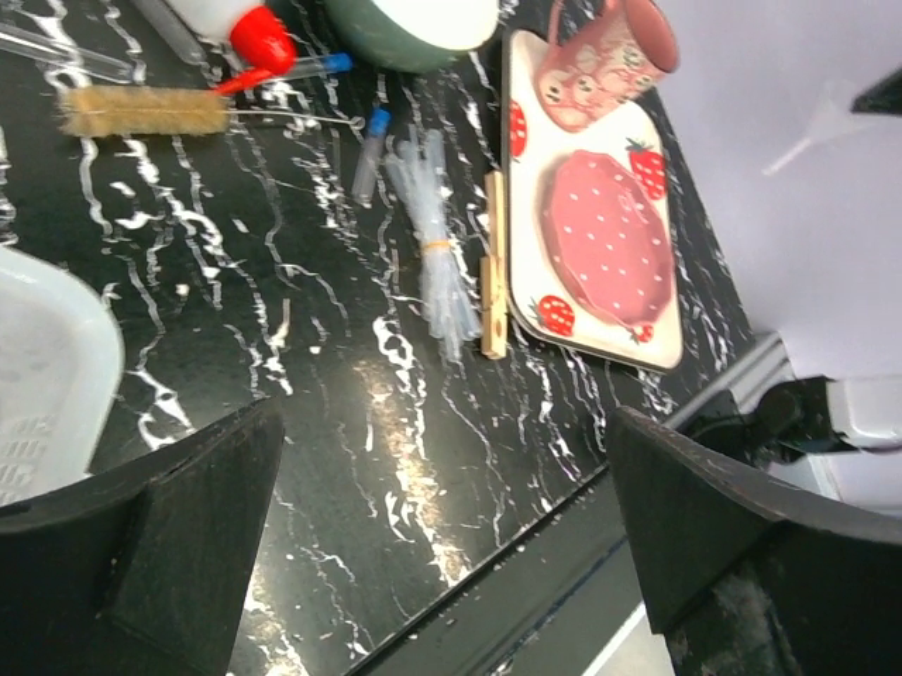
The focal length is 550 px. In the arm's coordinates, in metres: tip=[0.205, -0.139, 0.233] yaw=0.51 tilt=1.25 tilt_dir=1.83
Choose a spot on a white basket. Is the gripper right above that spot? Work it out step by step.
White basket: at (50, 366)
Spot straight below the gripper: (222, 464)
Offset right in the picture ≈ -0.091 m
Offset up in the picture ≈ 0.029 m
Picture right, in the arm's axes = (cos(yaw), sin(yaw)) = (cos(0.51), sin(0.51)) = (0.873, 0.488)
Picture up, in the arm's axes = (-sin(yaw), cos(yaw)) = (-0.488, 0.873)
Move = offset right × picture right + offset up × picture up = -0.091 × (0.873, 0.488) + 0.029 × (-0.488, 0.873) = (-0.094, -0.019) m
Goal = tip + move = (0.205, -0.139) + (-0.094, -0.019) = (0.111, -0.158) m
Distance to move = √((-0.094)² + (-0.019)²) = 0.096 m
Lined up (within 0.02 m)? 0.096 ≥ 0.02, so no
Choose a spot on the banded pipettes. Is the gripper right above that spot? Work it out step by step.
Banded pipettes: at (430, 254)
Spot straight below the gripper: (222, 464)
Offset right in the picture ≈ 0.127 m
Offset up in the picture ≈ 0.166 m
Picture right, in the arm's axes = (cos(yaw), sin(yaw)) = (cos(0.51), sin(0.51)) = (0.873, 0.488)
Picture up, in the arm's axes = (-sin(yaw), cos(yaw)) = (-0.488, 0.873)
Move = offset right × picture right + offset up × picture up = 0.127 × (0.873, 0.488) + 0.166 × (-0.488, 0.873) = (0.030, 0.207) m
Goal = tip + move = (0.205, -0.139) + (0.030, 0.207) = (0.235, 0.068) m
Distance to move = √(0.030² + 0.207²) = 0.209 m
Lined up (within 0.02 m)? 0.209 ≥ 0.02, so no
